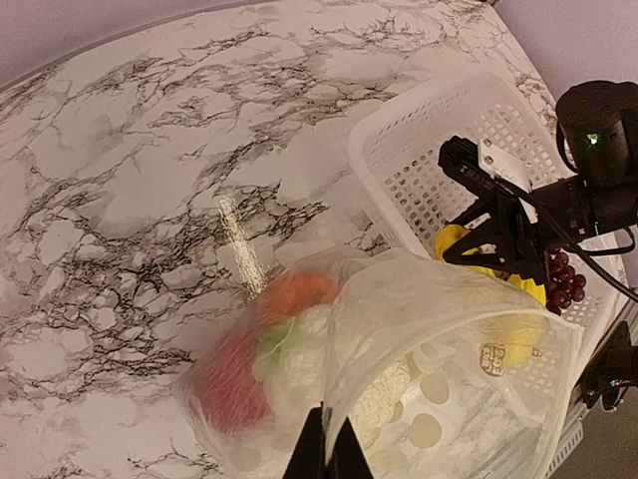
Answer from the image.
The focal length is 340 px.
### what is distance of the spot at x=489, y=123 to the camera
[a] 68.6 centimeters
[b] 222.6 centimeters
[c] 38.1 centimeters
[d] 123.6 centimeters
[c]

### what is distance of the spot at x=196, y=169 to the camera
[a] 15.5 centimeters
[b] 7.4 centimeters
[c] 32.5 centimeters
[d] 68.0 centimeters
[c]

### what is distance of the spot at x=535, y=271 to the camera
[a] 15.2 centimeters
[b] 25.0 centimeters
[b]

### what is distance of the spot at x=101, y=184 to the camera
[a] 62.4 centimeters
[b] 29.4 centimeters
[b]

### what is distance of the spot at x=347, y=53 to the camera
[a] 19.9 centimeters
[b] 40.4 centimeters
[b]

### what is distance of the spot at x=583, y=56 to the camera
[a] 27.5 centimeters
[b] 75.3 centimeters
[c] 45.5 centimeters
[c]

